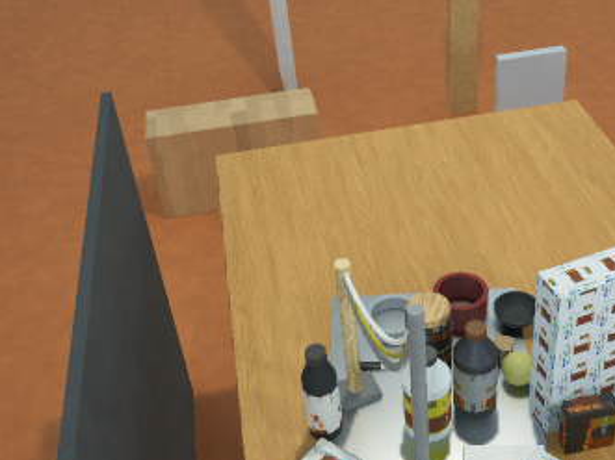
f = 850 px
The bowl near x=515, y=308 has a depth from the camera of 142 centimetres.
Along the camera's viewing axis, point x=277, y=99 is 292 centimetres out.
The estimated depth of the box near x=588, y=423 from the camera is 116 centimetres.
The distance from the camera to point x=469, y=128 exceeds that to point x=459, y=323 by 51 centimetres.
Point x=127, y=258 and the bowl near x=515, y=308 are 74 centimetres apart.
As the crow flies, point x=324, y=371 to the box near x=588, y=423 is 37 centimetres.
